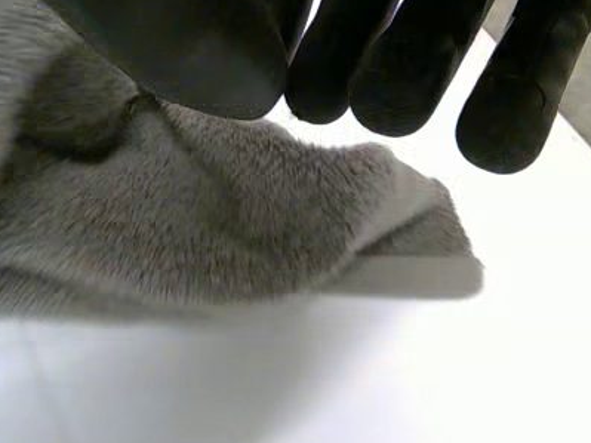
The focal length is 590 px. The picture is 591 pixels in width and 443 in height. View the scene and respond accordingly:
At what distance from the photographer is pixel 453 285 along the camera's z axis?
37.6 centimetres

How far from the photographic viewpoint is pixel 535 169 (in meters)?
0.492

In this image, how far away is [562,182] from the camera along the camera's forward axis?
49.8cm

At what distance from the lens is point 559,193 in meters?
0.487

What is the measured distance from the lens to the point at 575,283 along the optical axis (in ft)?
1.401

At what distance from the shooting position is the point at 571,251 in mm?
448

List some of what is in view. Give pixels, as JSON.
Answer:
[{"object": "towel", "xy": [144, 218]}]

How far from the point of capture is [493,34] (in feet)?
2.011

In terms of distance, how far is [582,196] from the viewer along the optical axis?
1.635 ft
